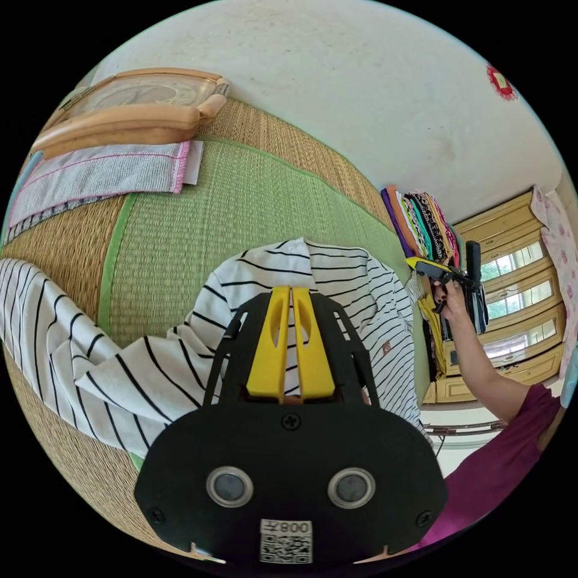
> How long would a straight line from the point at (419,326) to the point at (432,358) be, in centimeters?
30.6 centimeters
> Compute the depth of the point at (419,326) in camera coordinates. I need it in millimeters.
867 millimeters
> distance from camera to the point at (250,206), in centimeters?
32.5 centimeters
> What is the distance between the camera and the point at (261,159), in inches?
14.9 inches
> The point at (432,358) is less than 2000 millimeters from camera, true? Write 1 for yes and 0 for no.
1
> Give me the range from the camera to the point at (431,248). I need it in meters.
0.905 meters
